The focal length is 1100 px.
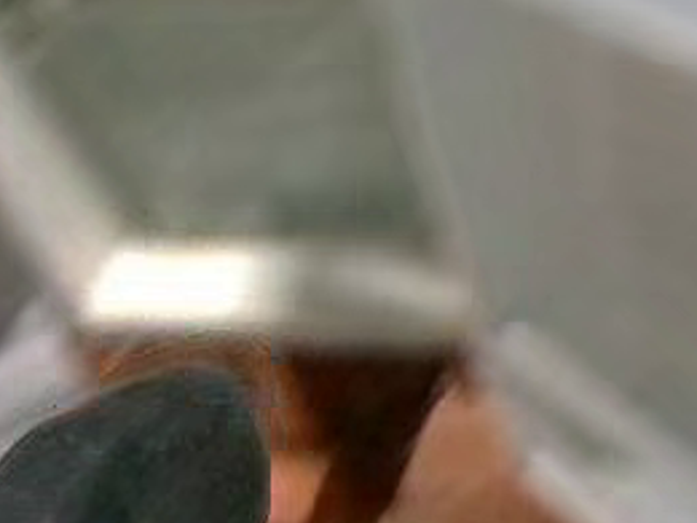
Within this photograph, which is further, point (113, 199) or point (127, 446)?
point (113, 199)

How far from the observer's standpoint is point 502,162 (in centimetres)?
48.5

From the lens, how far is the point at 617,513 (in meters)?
0.569

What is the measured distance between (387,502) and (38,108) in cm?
44.5

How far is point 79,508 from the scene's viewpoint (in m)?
0.071

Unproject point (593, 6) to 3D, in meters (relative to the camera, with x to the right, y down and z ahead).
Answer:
(0.083, -0.086, 0.370)

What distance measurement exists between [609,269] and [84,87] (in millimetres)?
509

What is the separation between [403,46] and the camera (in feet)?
1.572

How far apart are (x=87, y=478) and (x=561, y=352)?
492 mm

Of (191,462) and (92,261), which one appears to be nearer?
(191,462)

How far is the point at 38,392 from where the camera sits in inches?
49.26

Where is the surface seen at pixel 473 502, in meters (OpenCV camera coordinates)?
(0.089, 0.175, 0.776)

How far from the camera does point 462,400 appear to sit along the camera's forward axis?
0.826 metres

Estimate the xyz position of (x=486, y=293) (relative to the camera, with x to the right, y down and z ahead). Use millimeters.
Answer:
(72, 17, 567)

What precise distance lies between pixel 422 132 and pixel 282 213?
15.69 inches

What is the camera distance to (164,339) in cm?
91.0

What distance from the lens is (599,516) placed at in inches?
23.11

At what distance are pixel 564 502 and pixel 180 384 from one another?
22.32 inches

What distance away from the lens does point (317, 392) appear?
3.161 ft

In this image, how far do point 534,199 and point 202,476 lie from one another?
0.412 metres

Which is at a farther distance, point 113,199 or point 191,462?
point 113,199
